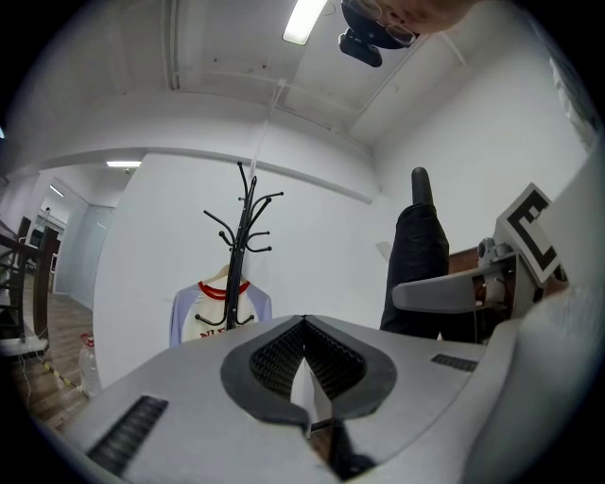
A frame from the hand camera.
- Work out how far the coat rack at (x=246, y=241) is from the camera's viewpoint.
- 645 mm
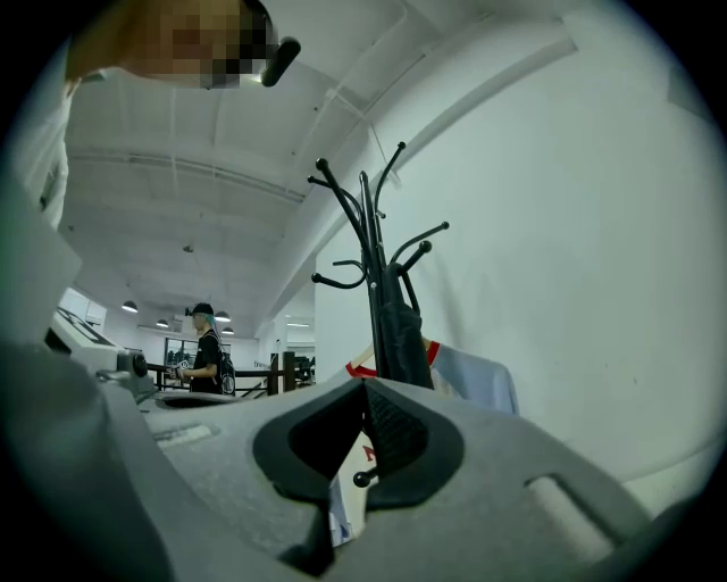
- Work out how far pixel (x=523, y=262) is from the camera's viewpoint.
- 372 mm
